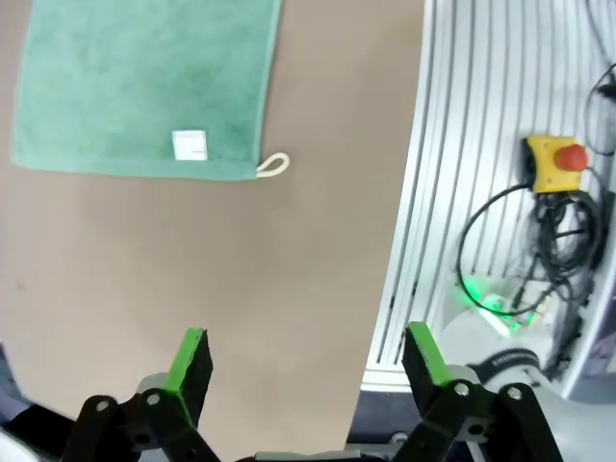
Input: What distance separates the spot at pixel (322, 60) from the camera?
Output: 30.3 centimetres
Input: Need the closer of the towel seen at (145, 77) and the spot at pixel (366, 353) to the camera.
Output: the towel seen at (145, 77)
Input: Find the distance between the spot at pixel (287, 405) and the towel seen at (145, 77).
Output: 42.0 centimetres
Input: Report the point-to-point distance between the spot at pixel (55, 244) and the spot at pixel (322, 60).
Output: 38.6 centimetres
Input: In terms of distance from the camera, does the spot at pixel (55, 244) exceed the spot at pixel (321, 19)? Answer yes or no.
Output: yes
